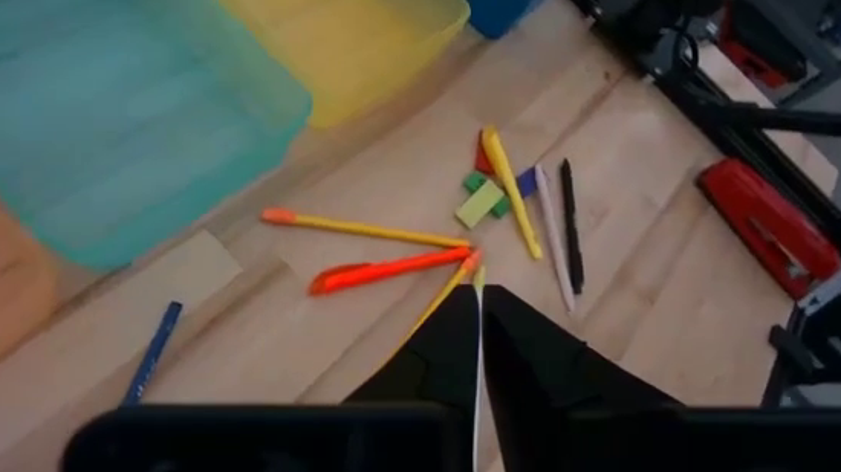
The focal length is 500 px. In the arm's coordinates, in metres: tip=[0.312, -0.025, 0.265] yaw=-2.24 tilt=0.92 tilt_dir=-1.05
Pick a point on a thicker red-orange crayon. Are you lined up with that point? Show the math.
Thicker red-orange crayon: pixel (387, 269)
Going straight down, the gripper lands at: (279, 427)
Error right in the picture ≈ 0.064 m
Error up in the picture ≈ 0.118 m
Picture right, in the arm's axes = (cos(yaw), sin(yaw)) = (cos(-2.24), sin(-2.24)) = (-0.620, -0.784)
Picture up, in the arm's axes = (-sin(yaw), cos(yaw)) = (0.784, -0.620)
Move = error right · picture right + error up · picture up = 0.064 · (-0.620, -0.784) + 0.118 · (0.784, -0.620) = (0.053, -0.123) m
Target = tip + move = (0.312, -0.025) + (0.053, -0.123) = (0.365, -0.148) m
Distance to move = √(0.053² + (-0.123)²) = 0.134 m
Lined up (within 0.02 m)? 0.134 ≥ 0.02, so no
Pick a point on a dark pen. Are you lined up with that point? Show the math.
Dark pen: pixel (571, 223)
Going straight down, the gripper lands at: (279, 427)
Error right in the picture ≈ 0.248 m
Error up in the picture ≈ 0.195 m
Picture right, in the arm's axes = (cos(yaw), sin(yaw)) = (cos(-2.24), sin(-2.24)) = (-0.620, -0.784)
Picture up, in the arm's axes = (-sin(yaw), cos(yaw)) = (0.784, -0.620)
Move = error right · picture right + error up · picture up = 0.248 · (-0.620, -0.784) + 0.195 · (0.784, -0.620) = (-0.001, -0.315) m
Target = tip + move = (0.312, -0.025) + (-0.001, -0.315) = (0.311, -0.340) m
Distance to move = √((-0.001)² + (-0.315)²) = 0.315 m
Lined up (within 0.02 m)? 0.315 ≥ 0.02, so no
